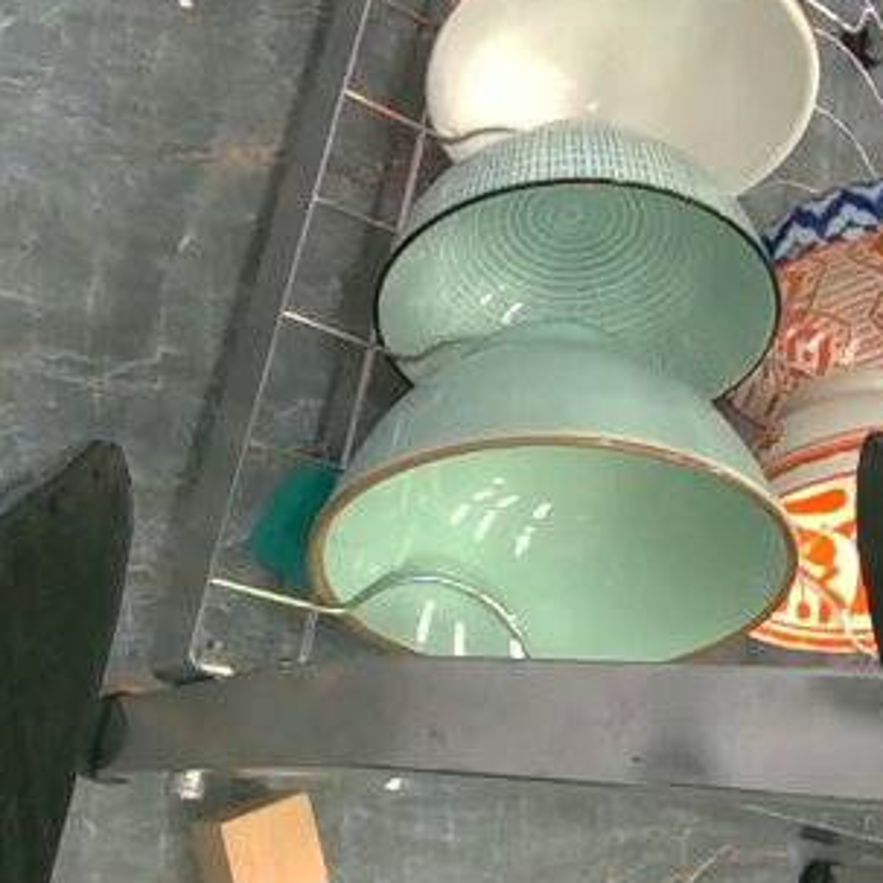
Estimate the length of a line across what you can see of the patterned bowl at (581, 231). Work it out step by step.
Physical span ~ 9.8 cm
Opposite edges: (397, 245), (770, 268)
Apparent span = sqrt((770 - 397)**2 + (268 - 245)**2) = 374 px
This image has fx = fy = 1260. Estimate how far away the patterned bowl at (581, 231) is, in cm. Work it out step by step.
Depth = focal length * physical span / apparent span = 1260 * 9.8 / 374 = 33.0 cm
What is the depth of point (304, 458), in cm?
38.5
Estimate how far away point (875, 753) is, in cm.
17.6
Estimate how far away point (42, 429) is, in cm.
34.8
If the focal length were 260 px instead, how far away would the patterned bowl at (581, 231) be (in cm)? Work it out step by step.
Depth = focal length * physical span / apparent span = 260 * 9.8 / 374 = 6.8 cm
